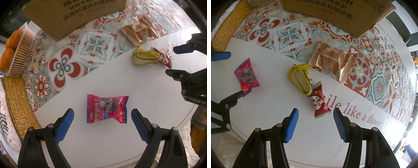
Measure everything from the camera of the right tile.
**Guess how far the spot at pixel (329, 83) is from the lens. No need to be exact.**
161 mm or so.

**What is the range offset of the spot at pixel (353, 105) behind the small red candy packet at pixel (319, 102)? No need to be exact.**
Around 29 mm deeper.

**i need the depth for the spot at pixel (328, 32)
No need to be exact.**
Close to 155 mm.

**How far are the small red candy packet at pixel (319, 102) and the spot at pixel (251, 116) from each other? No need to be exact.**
I get 177 mm.

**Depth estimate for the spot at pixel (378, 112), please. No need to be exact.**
It's roughly 183 mm from the lens.

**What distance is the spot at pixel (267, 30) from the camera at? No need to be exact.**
About 137 mm.

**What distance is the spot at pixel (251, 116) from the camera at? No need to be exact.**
Roughly 147 mm from the viewpoint.

